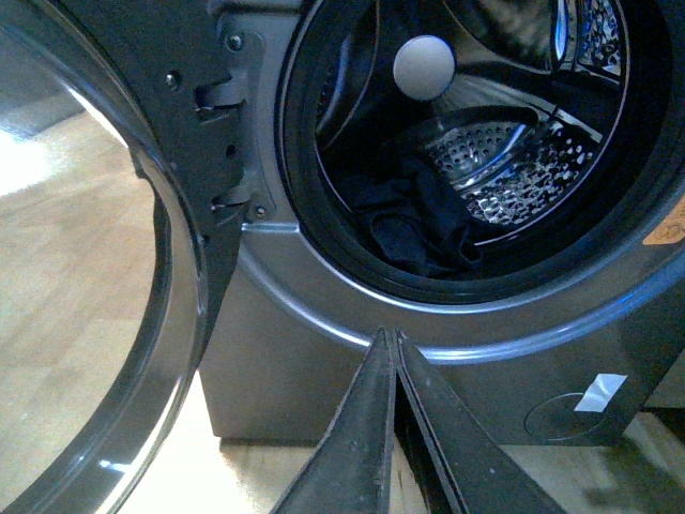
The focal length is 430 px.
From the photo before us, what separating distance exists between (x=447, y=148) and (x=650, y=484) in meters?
0.635

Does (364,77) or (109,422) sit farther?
(364,77)

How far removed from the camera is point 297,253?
44.9 centimetres

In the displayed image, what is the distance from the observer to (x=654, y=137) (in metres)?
0.392

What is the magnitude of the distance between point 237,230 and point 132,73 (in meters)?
0.175

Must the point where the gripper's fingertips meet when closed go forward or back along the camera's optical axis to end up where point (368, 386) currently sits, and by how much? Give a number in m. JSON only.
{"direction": "back", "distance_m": 0.025}

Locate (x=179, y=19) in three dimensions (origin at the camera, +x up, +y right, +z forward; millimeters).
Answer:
(152, -102, 264)

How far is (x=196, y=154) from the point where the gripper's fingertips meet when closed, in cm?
25.8

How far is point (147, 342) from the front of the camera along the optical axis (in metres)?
0.328

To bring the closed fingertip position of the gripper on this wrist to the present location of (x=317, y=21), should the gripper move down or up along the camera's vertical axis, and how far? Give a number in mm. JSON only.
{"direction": "up", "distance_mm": 203}

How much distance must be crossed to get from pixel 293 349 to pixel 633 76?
454 mm

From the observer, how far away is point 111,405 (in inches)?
12.88

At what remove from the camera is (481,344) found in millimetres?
524

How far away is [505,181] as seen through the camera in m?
0.811

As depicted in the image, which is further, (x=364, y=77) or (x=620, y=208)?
(x=364, y=77)

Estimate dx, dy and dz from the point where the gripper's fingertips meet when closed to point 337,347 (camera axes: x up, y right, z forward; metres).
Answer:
(-0.086, -0.016, 0.426)

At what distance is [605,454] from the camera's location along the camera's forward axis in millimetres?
659

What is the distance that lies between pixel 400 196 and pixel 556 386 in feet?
1.069

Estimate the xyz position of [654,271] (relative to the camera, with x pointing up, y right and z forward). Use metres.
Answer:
(-0.009, 0.339, 0.458)

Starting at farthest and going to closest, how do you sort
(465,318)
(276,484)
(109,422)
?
(276,484) → (465,318) → (109,422)

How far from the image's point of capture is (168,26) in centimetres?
25.8

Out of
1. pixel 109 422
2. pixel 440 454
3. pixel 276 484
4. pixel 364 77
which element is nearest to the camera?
pixel 440 454

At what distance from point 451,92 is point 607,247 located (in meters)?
0.444

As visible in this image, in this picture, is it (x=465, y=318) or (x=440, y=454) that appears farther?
(x=465, y=318)

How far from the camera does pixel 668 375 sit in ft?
1.942

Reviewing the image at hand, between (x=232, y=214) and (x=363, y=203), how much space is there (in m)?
0.187

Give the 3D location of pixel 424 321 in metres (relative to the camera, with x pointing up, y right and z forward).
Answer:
(-0.069, 0.097, 0.506)
